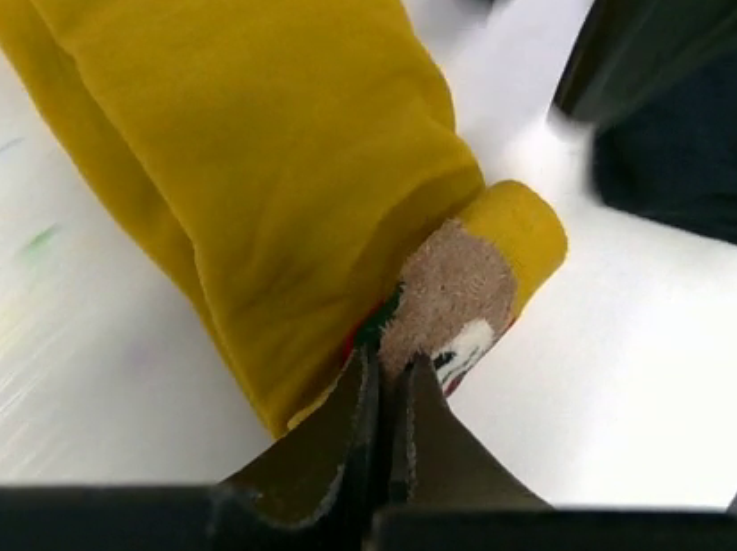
Quick one: depth of the mustard sock at (250, 84)?
~6.0 inches.
Let me know the depth of pixel (27, 188).
~5.8 inches.
How far is pixel (218, 541) located from the mustard sock at (250, 84)?
~5.1 inches.
Depth order question: does pixel (56, 332) come after pixel (645, 218) going away from the camera? Answer yes or no.
No.
Looking at this photo, what's the depth of pixel (218, 541)?
~1.5 inches.
What's the depth to pixel (300, 323)?
~6.1 inches.
